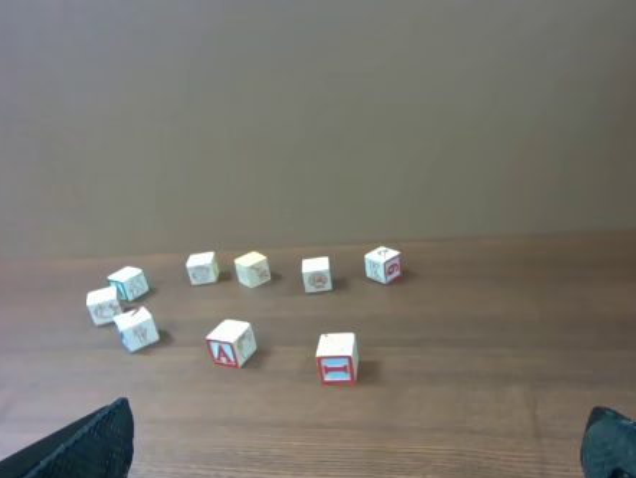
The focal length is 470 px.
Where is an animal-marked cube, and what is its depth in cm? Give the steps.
Pixel: (229, 340)
Opposite edges: (214, 361), (250, 325)
Span in pixels = √((250 − 214)² + (361 − 325)²) = 51 px
True span ≈ 4.6 cm
Distance from the camera = focal length × true span / span in pixels = 470 × 4.6 / 51 = 42.4 cm
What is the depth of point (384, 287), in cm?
51.6
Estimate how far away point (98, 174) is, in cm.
63.6
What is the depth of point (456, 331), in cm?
42.9
